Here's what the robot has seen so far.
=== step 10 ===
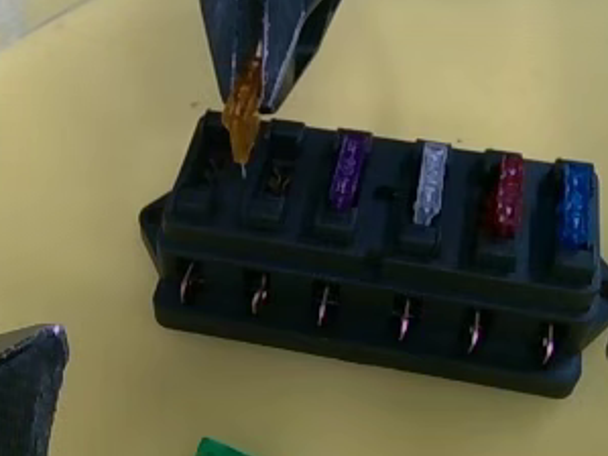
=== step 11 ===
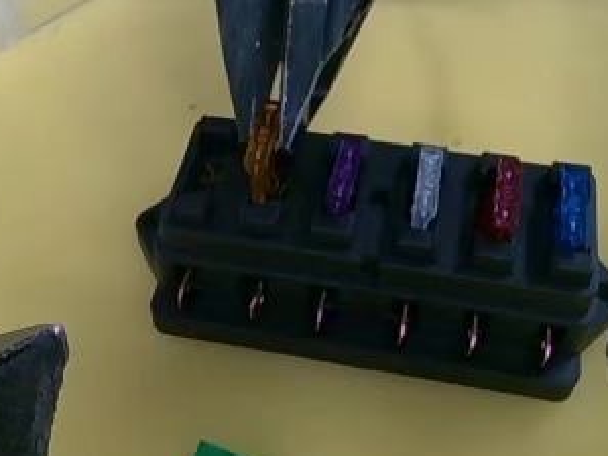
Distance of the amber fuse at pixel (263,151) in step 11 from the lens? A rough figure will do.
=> 17 cm
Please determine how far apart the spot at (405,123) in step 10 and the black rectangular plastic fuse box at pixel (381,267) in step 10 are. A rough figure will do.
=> 7 cm
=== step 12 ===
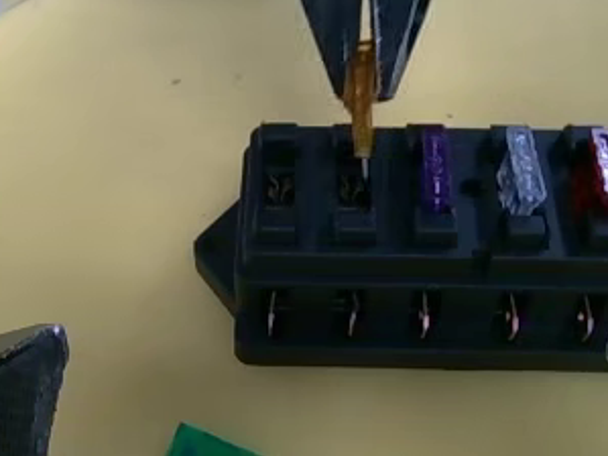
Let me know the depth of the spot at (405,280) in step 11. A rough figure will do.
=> 17 cm
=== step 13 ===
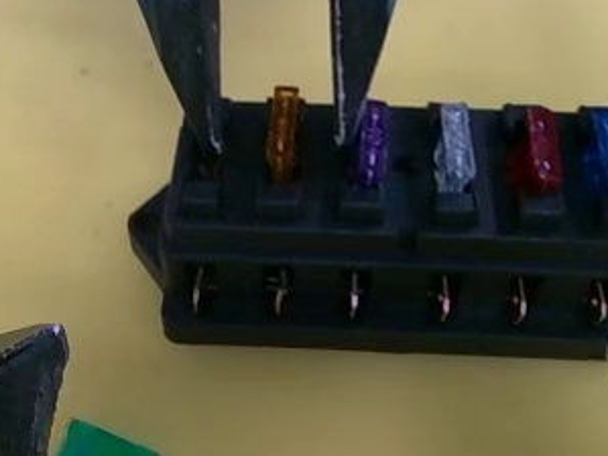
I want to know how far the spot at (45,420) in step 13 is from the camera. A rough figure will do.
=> 9 cm
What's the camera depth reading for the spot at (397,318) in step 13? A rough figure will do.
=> 17 cm
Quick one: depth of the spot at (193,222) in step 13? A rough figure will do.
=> 15 cm
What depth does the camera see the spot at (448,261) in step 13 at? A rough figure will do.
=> 16 cm
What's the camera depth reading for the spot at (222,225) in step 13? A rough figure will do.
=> 15 cm
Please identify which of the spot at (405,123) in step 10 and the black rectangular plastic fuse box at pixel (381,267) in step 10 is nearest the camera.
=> the black rectangular plastic fuse box at pixel (381,267) in step 10
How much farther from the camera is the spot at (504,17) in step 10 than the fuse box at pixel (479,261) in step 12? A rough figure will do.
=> 10 cm
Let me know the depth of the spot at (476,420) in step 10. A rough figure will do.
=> 18 cm
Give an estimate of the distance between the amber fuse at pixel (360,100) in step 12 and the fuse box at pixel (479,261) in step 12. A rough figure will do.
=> 4 cm
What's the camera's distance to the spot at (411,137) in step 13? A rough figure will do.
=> 17 cm
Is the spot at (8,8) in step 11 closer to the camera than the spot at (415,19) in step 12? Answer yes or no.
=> no
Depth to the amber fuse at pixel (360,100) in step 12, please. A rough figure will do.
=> 14 cm
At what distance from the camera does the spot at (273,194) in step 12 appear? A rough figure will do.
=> 16 cm
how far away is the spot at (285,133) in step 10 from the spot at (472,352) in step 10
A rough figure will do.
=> 6 cm
